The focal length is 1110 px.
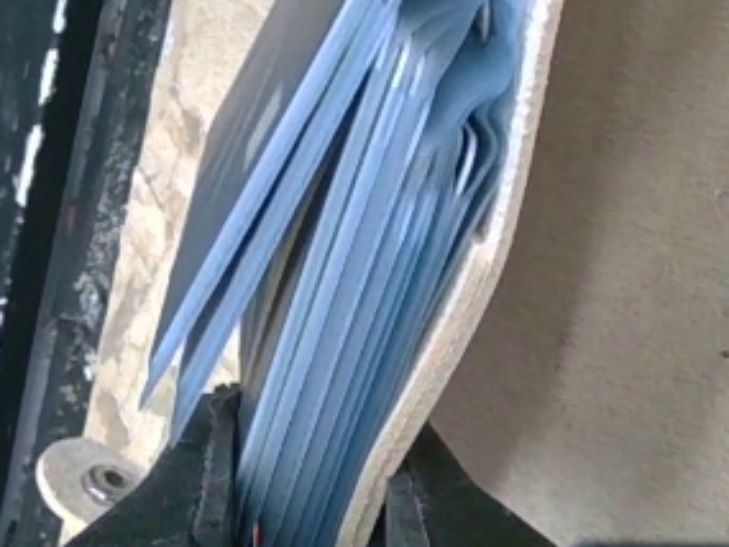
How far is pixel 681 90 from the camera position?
0.525 ft

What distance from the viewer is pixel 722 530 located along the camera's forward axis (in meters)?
0.155

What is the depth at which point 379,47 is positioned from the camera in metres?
0.102

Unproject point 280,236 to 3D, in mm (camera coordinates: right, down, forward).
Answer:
(-8, -4, 110)

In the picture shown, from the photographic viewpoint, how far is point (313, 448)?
0.112 m

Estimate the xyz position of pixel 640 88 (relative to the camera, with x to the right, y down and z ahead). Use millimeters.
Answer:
(41, -28, 164)

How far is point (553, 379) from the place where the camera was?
172mm

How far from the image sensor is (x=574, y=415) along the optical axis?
17.0cm

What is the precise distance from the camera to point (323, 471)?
11.3 centimetres

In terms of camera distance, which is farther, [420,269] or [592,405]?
[592,405]

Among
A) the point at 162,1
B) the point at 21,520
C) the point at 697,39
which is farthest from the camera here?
the point at 21,520

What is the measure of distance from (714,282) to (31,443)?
17.2cm

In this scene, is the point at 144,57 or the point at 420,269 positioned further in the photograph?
the point at 144,57

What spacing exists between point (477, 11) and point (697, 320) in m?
0.074

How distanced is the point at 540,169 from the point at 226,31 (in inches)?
3.21

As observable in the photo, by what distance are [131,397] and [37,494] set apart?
0.150ft

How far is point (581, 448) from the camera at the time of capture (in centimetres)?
16.9

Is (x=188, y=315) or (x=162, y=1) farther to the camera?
(x=162, y=1)

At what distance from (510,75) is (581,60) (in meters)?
0.074

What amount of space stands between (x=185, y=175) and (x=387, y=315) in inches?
5.11

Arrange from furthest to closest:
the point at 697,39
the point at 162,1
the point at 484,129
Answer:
1. the point at 162,1
2. the point at 697,39
3. the point at 484,129

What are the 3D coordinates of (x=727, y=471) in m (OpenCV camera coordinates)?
(0.049, 0.027, 0.154)

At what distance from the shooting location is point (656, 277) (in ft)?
0.530
